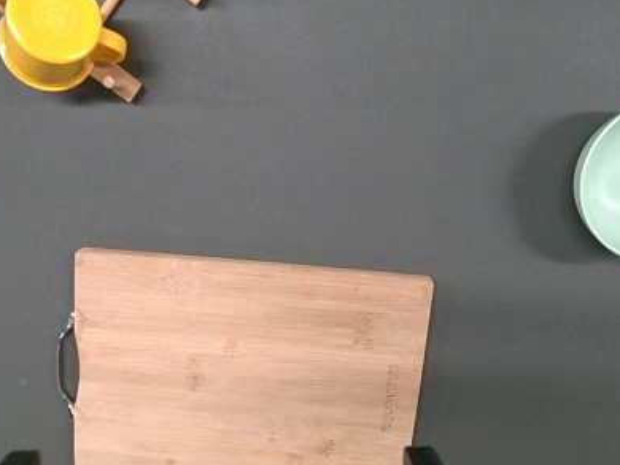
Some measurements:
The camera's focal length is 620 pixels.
- How far away does the wooden cutting board at (251, 376) sit from the point where this was shot, in mm?
- 582mm
- Depth estimate for point (286, 35), please. [mm]
- 541mm
- How much is the distance from point (286, 35) to point (396, 100), in mm?
- 112mm
- How far away from the viewer does point (259, 29) sit, in mm?
- 540mm
- Give an estimate of the distance between the wooden cutting board at (251, 376) and point (259, 29). [mm]
- 318mm
- how far away is point (347, 172) from the camera in this shot
[mm]
- 563mm
